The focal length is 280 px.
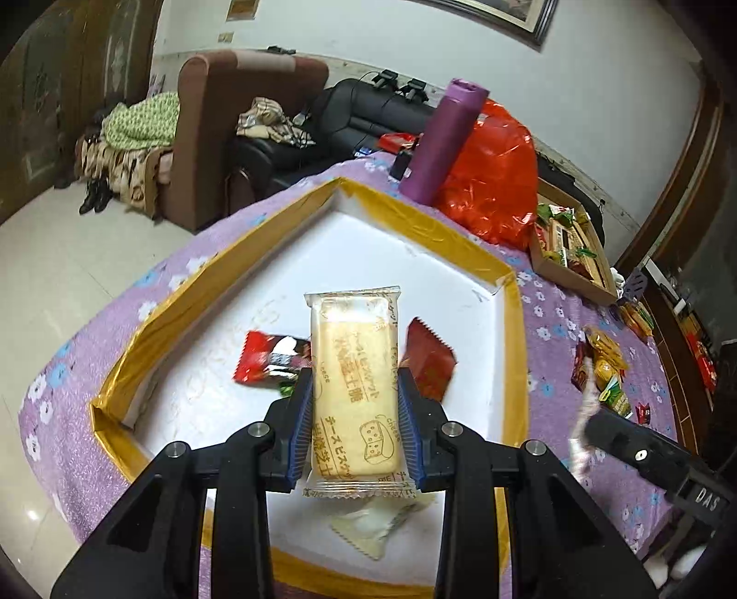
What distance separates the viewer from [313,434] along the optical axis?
9.9 centimetres

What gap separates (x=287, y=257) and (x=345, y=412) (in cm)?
16.6

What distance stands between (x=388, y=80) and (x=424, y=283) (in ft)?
5.178

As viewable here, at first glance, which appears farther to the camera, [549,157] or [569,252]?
[549,157]

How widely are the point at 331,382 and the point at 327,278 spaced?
5.47 inches

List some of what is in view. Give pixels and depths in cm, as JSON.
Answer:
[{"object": "gold-rimmed white box", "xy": [512, 350], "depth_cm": 21.9}, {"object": "dark red packet", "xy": [429, 364], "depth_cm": 17.4}, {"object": "purple bottle", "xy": [442, 143], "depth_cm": 35.5}, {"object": "red plastic bag", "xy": [493, 180], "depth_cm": 37.9}, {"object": "pale yellow cheese biscuit pack", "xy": [353, 382], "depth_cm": 10.8}, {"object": "pale packet", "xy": [373, 525], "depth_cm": 11.0}]

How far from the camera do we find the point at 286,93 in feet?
3.788

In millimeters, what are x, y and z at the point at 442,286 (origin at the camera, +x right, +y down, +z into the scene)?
(75, -13, 284)

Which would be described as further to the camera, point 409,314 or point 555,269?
point 555,269

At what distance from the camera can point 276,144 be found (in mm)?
1035

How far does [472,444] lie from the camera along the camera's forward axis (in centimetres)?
7.0

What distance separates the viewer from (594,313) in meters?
0.391

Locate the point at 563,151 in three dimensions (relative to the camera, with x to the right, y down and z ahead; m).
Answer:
(1.193, -0.891, 1.241)

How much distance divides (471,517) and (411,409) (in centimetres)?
4.5

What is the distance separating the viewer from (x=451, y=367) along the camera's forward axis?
18.3cm

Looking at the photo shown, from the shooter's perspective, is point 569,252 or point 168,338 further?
point 569,252

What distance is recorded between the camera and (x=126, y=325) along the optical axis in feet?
0.458

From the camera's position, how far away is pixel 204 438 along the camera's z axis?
12.1 cm
